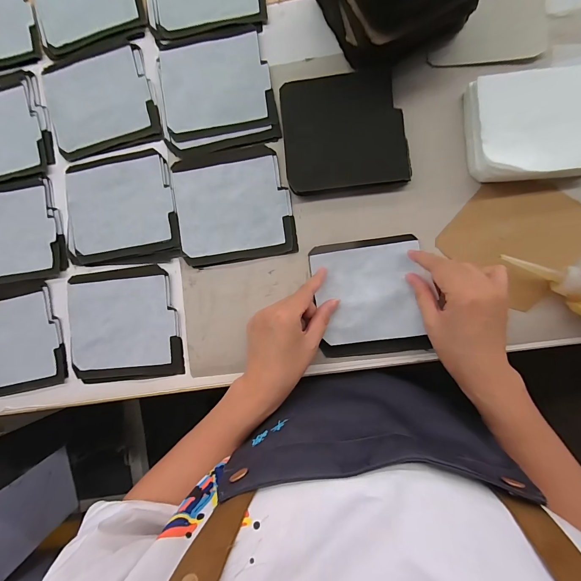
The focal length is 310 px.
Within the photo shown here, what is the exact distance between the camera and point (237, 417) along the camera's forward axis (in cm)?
31.4

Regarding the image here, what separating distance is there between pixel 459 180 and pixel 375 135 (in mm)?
110

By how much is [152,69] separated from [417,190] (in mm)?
360

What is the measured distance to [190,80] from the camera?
0.39m

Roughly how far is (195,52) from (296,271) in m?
0.30

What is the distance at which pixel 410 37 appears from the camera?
332mm

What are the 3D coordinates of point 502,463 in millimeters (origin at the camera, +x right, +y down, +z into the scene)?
(171, 139, 253)

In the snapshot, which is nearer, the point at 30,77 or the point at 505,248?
the point at 505,248

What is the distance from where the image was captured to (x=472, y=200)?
1.176 ft

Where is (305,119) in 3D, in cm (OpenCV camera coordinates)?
(1.7, -20.0, 36.6)

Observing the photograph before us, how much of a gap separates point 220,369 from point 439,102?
40.6 centimetres

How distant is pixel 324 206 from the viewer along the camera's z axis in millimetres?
379

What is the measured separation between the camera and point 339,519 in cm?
20.1

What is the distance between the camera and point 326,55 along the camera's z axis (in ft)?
1.23

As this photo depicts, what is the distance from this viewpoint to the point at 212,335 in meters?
0.38

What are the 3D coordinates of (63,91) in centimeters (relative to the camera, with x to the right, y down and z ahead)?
(-29.2, -25.5, 40.5)

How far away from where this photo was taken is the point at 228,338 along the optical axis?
0.38m

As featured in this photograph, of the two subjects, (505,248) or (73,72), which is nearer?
(505,248)

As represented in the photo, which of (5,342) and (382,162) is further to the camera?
(5,342)

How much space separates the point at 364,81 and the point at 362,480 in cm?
40.8

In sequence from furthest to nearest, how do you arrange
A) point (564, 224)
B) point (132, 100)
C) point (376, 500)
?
point (132, 100) > point (564, 224) > point (376, 500)

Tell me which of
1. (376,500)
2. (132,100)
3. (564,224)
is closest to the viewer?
(376,500)

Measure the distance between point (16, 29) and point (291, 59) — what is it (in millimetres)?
359
